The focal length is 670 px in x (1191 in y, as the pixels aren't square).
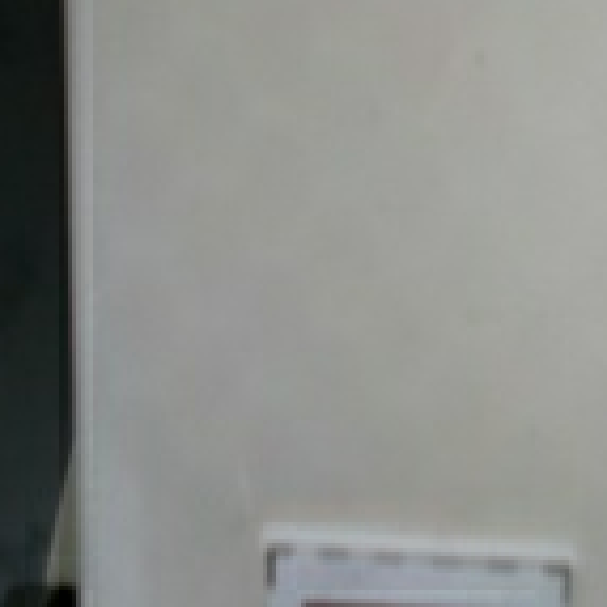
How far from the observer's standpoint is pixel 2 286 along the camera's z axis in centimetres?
22.5

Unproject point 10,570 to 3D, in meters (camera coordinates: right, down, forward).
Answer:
(-0.103, 0.053, 0.244)

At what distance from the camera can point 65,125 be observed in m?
0.218

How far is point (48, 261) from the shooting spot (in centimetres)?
22.5

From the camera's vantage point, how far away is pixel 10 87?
21.4cm

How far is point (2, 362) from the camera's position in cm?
23.0

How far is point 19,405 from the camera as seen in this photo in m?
0.233

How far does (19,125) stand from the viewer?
216mm

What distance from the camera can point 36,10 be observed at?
0.210 metres

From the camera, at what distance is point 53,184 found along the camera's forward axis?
22.1 cm
